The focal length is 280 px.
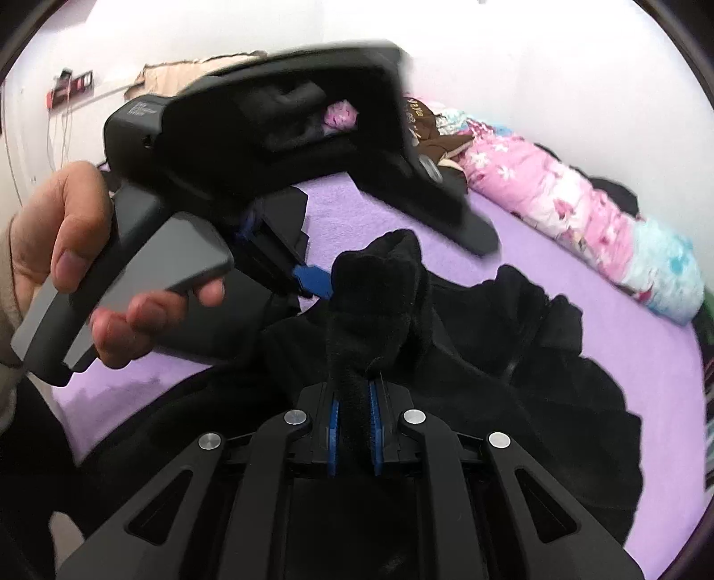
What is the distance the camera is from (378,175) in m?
0.067

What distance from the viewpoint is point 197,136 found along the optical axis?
0.062m

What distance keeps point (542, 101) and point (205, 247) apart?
120.1 cm

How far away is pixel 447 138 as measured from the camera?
2.184 ft

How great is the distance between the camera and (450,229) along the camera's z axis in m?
0.071

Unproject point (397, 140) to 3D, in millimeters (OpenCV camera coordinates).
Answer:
(11, -38, 58)

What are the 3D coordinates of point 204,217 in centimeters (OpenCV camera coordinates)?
(-5.5, -3.0, 8.8)

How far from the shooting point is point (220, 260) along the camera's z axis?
0.086 meters

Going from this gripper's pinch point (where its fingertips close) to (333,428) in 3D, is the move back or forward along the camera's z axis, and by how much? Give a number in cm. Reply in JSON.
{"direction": "back", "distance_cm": 5.5}

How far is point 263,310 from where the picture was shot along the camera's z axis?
0.847ft

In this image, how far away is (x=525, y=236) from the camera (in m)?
0.559

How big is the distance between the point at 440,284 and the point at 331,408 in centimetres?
33.0

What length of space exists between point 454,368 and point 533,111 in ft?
3.596

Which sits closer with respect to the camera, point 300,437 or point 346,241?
point 300,437

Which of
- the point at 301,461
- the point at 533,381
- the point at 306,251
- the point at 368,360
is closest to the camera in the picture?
the point at 301,461

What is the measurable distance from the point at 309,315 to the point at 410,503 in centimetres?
18.3

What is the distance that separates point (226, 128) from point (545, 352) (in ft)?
1.191

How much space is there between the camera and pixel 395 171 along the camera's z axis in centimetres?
6.4

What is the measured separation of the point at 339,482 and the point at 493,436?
16.1cm

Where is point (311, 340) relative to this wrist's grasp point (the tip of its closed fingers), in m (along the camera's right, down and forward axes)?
(-0.037, 0.001, 0.109)

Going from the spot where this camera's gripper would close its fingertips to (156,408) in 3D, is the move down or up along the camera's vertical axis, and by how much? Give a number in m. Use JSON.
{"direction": "down", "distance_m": 0.068}

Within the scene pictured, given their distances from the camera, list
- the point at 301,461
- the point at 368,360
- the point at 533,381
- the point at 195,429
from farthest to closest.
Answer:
the point at 533,381
the point at 195,429
the point at 368,360
the point at 301,461

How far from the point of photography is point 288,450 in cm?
6.3

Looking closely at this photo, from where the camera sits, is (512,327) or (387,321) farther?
(512,327)

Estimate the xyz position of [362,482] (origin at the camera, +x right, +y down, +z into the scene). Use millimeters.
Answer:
(7, 138, 172)

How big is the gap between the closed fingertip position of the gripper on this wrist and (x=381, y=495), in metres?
0.115

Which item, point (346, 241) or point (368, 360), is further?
point (346, 241)
